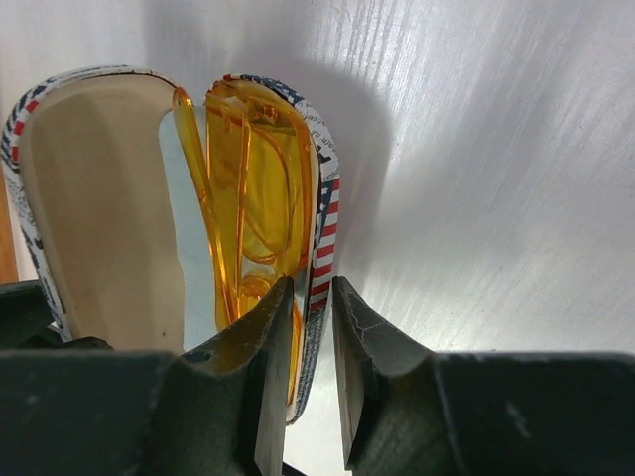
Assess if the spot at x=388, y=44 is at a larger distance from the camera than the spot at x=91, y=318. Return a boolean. false
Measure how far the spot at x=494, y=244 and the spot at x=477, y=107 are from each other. 44 mm
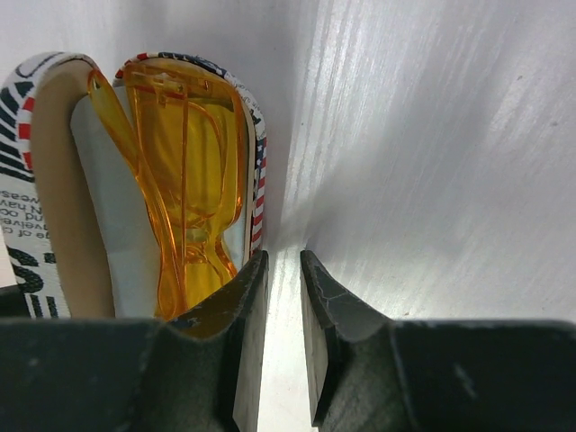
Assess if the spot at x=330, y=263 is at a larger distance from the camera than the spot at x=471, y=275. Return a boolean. true
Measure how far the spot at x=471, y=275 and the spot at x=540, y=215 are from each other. 31 mm
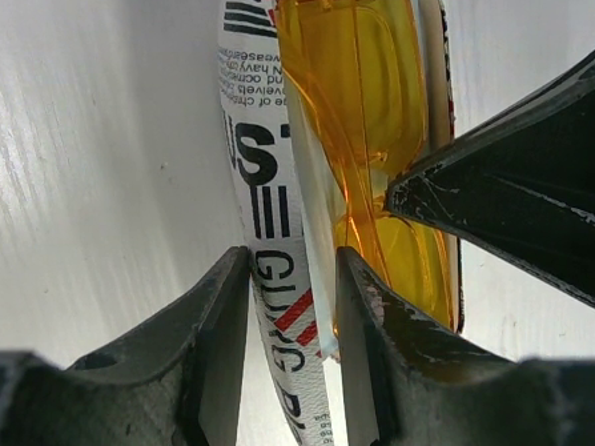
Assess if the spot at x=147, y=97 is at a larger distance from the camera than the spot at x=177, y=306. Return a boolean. true
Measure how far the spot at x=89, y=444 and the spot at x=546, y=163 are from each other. 131 mm
